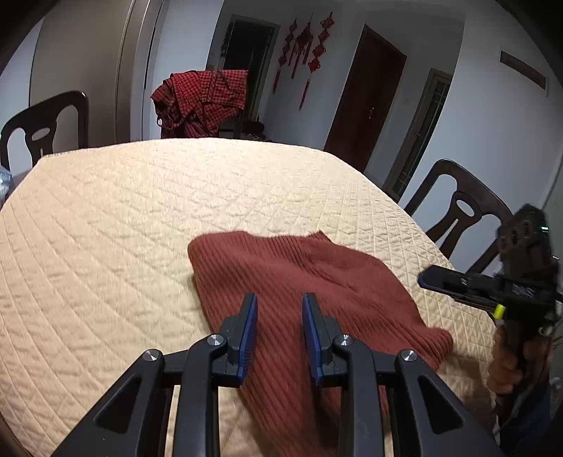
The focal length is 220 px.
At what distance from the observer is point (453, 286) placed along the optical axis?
0.136 m

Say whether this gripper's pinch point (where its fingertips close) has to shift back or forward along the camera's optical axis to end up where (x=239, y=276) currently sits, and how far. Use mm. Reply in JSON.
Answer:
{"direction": "forward", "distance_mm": 31}

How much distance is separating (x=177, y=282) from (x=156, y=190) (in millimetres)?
175

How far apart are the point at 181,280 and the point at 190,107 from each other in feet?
3.122

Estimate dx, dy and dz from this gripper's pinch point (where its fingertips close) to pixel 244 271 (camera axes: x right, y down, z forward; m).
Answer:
(-0.026, -0.012, 0.034)

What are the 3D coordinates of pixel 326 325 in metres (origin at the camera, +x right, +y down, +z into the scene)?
(0.022, 0.038, 0.091)

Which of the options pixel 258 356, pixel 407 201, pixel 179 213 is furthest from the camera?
pixel 407 201

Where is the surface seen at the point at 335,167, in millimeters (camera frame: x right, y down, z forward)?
(150, -193, 530)

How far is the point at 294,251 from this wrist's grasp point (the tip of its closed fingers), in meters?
0.077

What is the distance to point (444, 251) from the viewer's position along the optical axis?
58.7 cm

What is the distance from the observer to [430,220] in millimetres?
675

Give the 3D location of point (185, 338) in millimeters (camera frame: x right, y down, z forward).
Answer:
(-73, 76, 148)

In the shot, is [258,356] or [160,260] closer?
[258,356]

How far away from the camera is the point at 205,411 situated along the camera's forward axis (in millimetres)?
45

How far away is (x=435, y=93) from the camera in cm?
161.4

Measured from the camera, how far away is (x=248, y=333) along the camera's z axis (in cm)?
8.8

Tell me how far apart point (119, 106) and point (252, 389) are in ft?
3.600

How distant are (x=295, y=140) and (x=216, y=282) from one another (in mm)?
2736

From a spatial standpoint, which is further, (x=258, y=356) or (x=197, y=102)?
(x=197, y=102)

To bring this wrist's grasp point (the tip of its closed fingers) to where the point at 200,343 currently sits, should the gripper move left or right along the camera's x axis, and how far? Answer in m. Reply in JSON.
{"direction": "left", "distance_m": 0.031}

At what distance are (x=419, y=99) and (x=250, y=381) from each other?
3068 mm

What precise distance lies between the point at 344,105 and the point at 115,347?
2619 millimetres

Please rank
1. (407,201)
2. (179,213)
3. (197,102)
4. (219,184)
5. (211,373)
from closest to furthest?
(211,373) < (179,213) < (219,184) < (197,102) < (407,201)

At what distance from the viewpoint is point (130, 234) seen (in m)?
0.208

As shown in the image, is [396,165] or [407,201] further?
[396,165]

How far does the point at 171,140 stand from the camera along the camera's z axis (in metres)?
0.442

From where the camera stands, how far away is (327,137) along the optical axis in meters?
2.178
